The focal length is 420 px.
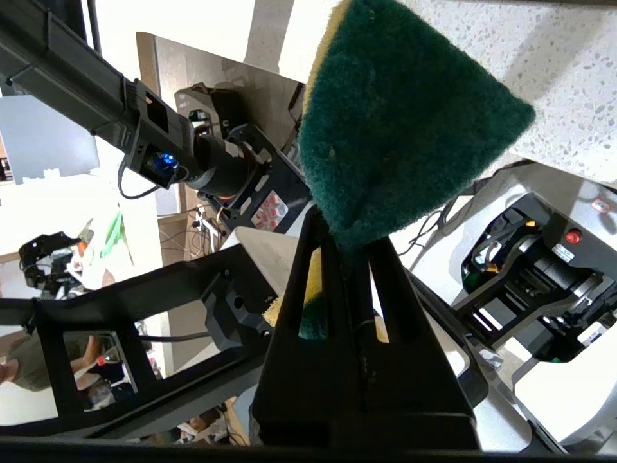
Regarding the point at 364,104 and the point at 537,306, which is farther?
the point at 537,306

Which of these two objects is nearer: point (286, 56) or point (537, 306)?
point (286, 56)

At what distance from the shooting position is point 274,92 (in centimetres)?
204.2

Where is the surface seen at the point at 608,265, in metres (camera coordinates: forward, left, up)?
(0.830, -0.598, -0.068)

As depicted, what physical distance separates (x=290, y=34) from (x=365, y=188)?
16.85 inches

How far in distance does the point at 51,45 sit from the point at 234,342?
0.32 m

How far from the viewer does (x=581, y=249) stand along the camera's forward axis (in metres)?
0.86

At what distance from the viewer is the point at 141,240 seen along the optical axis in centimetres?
145.9

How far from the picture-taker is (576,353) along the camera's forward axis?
93.3 cm

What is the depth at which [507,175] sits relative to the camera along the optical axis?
962mm

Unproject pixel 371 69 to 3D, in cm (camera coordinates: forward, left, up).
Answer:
(10.0, -1.5, 3.9)

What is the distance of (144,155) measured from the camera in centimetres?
51.1

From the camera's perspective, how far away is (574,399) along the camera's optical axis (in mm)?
940

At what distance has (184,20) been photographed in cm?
68.6

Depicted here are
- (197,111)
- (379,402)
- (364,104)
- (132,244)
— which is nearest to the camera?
(379,402)

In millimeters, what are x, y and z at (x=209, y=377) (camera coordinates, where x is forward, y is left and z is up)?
(238, 58, -85)

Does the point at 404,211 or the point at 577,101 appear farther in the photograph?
the point at 577,101

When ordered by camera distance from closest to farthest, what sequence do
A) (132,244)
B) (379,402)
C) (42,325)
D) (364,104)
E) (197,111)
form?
(379,402) < (364,104) < (42,325) < (132,244) < (197,111)

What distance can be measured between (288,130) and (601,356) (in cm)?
154.6

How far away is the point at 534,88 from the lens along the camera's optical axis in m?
0.29

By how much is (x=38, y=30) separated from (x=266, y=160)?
13.21 inches

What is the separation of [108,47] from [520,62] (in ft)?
4.07

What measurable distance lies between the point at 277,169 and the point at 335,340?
553 millimetres
